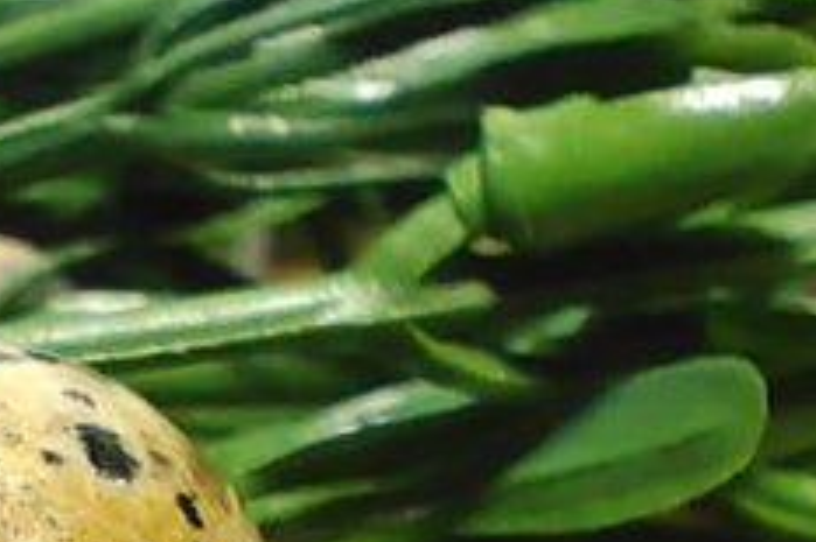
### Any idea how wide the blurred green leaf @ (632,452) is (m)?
Around 0.005 m

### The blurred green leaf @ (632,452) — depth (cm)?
Around 13.9 cm

